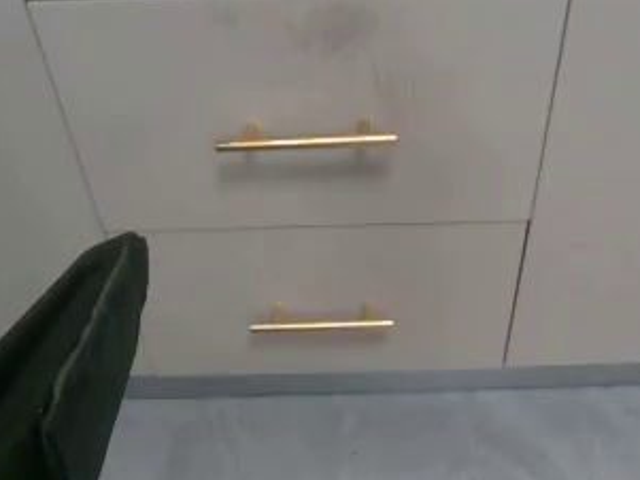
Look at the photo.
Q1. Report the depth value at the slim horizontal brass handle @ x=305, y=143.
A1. 59.2 cm

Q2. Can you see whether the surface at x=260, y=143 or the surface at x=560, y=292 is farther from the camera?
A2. The surface at x=560, y=292

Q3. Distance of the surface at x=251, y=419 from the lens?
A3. 85.4 cm

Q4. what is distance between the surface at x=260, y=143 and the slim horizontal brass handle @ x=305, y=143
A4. 3.7 cm

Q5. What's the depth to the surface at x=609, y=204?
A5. 64.7 cm

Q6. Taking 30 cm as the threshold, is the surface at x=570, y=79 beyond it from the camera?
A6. Yep

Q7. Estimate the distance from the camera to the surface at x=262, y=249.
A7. 68.8 cm

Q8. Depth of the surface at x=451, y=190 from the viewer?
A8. 63.8 cm

